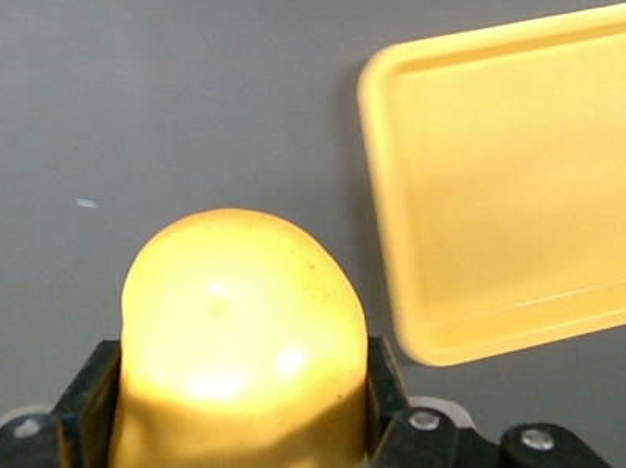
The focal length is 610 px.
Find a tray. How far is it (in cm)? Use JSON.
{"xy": [569, 165], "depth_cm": 51.0}
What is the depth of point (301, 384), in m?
0.127
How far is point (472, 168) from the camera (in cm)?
50.0
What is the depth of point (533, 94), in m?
0.500
